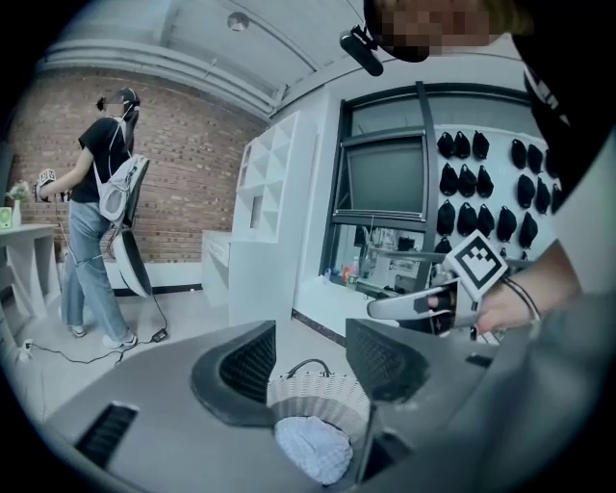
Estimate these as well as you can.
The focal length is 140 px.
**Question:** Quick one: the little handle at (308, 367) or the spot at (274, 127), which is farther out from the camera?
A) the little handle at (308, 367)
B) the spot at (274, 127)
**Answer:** B)

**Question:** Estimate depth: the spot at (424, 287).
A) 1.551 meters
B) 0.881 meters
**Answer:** B)

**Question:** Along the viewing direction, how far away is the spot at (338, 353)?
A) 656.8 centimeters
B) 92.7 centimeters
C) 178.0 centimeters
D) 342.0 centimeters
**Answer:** B)

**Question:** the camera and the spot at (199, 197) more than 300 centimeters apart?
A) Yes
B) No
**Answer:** B)

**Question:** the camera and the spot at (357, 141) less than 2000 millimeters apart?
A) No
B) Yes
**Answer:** B)

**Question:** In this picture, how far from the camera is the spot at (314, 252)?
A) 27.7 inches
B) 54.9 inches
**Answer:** B)

